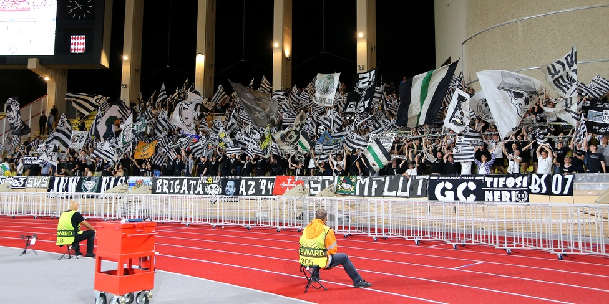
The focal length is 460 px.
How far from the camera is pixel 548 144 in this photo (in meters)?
13.9

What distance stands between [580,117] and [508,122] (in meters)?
2.03

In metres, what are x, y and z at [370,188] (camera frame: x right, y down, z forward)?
(2.27, 1.24, 15.69)

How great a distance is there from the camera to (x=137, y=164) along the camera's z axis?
2386cm

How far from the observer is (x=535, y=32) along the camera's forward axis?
17.6 m

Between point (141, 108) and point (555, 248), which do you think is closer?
point (555, 248)

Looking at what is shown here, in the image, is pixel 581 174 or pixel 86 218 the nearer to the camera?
pixel 581 174

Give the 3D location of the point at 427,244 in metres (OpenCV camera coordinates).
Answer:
(3.19, 2.41, 11.98)

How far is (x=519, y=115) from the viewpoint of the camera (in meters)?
14.1

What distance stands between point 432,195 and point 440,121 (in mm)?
4962

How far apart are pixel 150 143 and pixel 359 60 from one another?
12.1 metres

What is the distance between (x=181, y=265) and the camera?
9070mm

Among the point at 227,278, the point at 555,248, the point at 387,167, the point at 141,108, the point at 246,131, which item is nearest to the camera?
the point at 227,278

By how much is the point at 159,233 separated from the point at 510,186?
34.6ft

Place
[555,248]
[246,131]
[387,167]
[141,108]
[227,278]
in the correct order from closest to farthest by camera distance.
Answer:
[227,278] < [555,248] < [387,167] < [246,131] < [141,108]

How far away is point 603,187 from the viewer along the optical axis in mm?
11852

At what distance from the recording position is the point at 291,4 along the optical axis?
95.4 ft

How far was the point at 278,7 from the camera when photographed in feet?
93.0

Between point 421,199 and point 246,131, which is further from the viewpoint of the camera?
point 246,131

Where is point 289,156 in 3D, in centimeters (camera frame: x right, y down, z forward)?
(-64, 20, 1994)

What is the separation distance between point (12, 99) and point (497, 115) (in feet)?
89.9

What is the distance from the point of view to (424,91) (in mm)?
16219

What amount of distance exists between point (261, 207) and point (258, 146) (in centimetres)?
528
